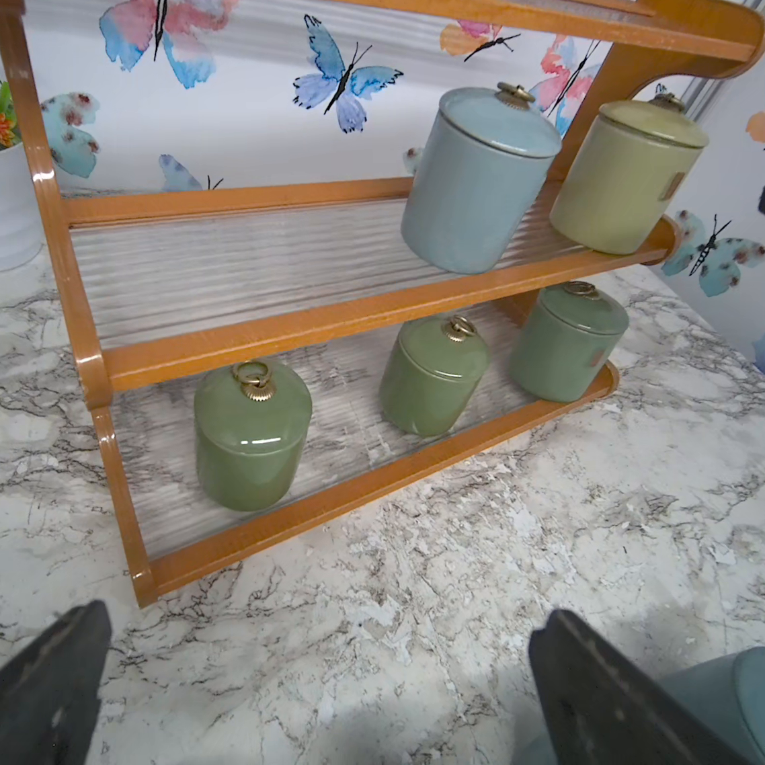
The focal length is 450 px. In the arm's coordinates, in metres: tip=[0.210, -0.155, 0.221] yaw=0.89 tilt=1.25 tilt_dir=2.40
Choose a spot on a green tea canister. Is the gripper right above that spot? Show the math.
Green tea canister: at (576, 323)
Going straight down, the gripper lands at: (239, 758)
Error right in the image ≈ 0.248 m
Error up in the image ≈ 0.269 m
Image right, in the arm's axes = (cos(yaw), sin(yaw)) = (cos(0.89), sin(0.89)) = (0.629, 0.777)
Image up, in the arm's axes = (-sin(yaw), cos(yaw)) = (-0.777, 0.629)
Move = error right · image right + error up · image up = 0.248 · (0.629, 0.777) + 0.269 · (-0.777, 0.629) = (-0.053, 0.362) m
Target = tip + move = (0.210, -0.155) + (-0.053, 0.362) = (0.157, 0.207) m
Distance to move = √((-0.053)² + 0.362²) = 0.366 m
Lined up (within 0.02 m)? 0.366 ≥ 0.02, so no
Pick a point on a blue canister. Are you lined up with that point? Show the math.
Blue canister: at (491, 150)
Going straight down, the gripper lands at: (239, 758)
Error right in the image ≈ 0.097 m
Error up in the image ≈ 0.234 m
Image right, in the arm's axes = (cos(yaw), sin(yaw)) = (cos(0.89), sin(0.89)) = (0.629, 0.777)
Image up, in the arm's axes = (-sin(yaw), cos(yaw)) = (-0.777, 0.629)
Move = error right · image right + error up · image up = 0.097 · (0.629, 0.777) + 0.234 · (-0.777, 0.629) = (-0.121, 0.223) m
Target = tip + move = (0.210, -0.155) + (-0.121, 0.223) = (0.089, 0.068) m
Distance to move = √((-0.121)² + 0.223²) = 0.254 m
Lined up (within 0.02 m)? 0.254 ≥ 0.02, so no
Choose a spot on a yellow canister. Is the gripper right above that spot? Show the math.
Yellow canister: at (643, 144)
Going straight down, the gripper lands at: (239, 758)
Error right in the image ≈ 0.231 m
Error up in the image ≈ 0.300 m
Image right, in the arm's axes = (cos(yaw), sin(yaw)) = (cos(0.89), sin(0.89)) = (0.629, 0.777)
Image up, in the arm's axes = (-sin(yaw), cos(yaw)) = (-0.777, 0.629)
Move = error right · image right + error up · image up = 0.231 · (0.629, 0.777) + 0.300 · (-0.777, 0.629) = (-0.088, 0.368) m
Target = tip + move = (0.210, -0.155) + (-0.088, 0.368) = (0.122, 0.213) m
Distance to move = √((-0.088)² + 0.368²) = 0.378 m
Lined up (within 0.02 m)? 0.378 ≥ 0.02, so no
